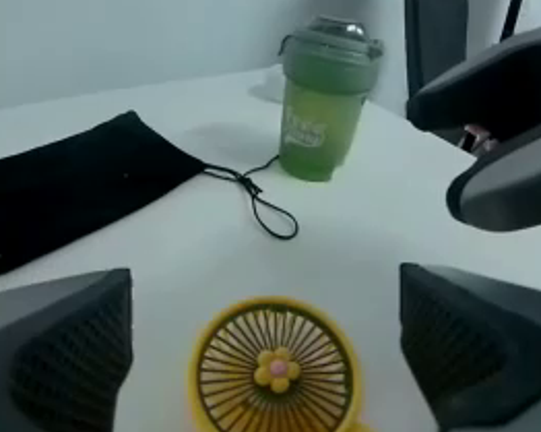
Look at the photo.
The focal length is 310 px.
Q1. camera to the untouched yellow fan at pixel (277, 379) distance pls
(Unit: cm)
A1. 13.7 cm

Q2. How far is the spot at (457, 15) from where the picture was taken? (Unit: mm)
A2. 563 mm

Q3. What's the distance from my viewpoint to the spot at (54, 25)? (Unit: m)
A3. 0.354 m

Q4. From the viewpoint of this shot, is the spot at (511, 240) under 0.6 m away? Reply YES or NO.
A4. YES

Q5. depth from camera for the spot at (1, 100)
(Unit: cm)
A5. 37.6 cm

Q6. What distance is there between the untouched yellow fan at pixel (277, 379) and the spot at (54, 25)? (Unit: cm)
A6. 52.5 cm

